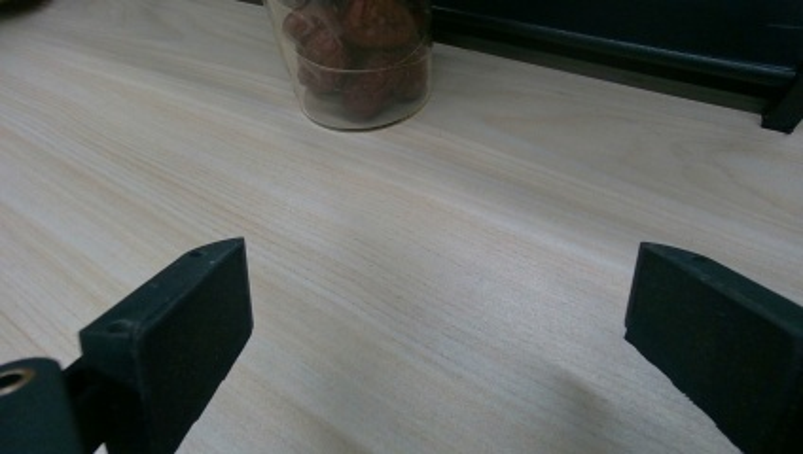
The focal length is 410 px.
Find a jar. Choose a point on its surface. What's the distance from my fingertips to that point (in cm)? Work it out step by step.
Where the fingertips would meet: pixel (433, 250), depth ~ 11.2 cm
Jar: pixel (355, 42), depth ~ 15.7 cm
Forward = object depth - fingertip depth = 15.7 - 11.2 = 4.5 cm
Right of the fingertips ~ -2.6 cm
Down from the fingertips ~ -7.7 cm
Straight-line distance = sqrt(forward**2 + right**2 + down**2) = sqrt(4.5**2 + (-2.6)**2 + (-7.7)**2) = 9.3 cm
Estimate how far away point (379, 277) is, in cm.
13.5
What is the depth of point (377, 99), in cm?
17.4
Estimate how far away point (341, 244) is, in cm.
14.5
